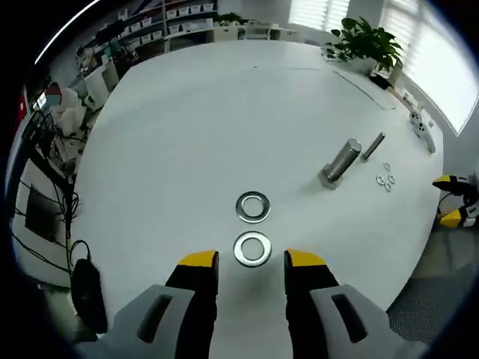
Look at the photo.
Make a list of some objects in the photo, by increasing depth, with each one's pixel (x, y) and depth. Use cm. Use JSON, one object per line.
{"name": "metal washer", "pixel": [266, 242], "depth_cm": 14.8}
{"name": "metal washer", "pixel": [239, 210], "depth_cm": 16.4}
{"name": "small metal nut", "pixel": [380, 179], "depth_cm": 19.1}

